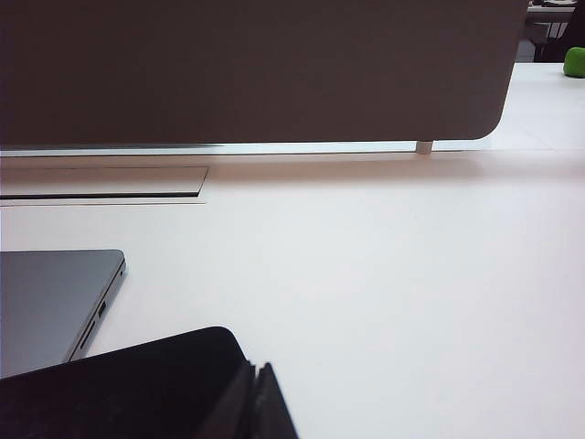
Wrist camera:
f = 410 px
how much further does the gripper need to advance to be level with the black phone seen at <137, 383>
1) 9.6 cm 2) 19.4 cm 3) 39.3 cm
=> 1)
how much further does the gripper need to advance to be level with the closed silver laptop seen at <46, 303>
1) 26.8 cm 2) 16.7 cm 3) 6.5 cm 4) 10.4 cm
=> 2)
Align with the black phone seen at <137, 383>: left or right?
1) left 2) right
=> 1)
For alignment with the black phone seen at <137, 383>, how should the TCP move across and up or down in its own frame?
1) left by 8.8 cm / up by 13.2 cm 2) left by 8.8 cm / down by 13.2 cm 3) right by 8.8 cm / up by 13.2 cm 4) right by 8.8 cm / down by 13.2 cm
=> 2)
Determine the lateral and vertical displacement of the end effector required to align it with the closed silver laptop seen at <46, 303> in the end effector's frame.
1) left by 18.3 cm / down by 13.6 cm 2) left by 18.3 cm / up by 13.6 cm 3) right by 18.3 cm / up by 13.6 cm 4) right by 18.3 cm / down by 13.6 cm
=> 1)
